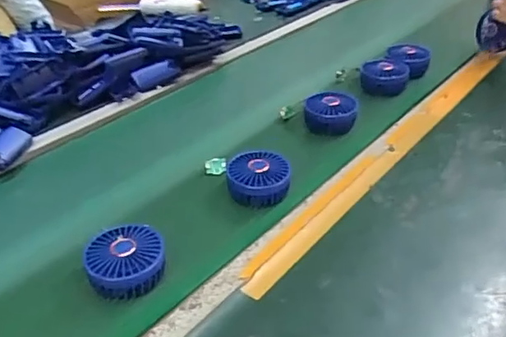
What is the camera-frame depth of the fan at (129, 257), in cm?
58.0
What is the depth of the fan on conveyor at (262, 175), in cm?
71.5
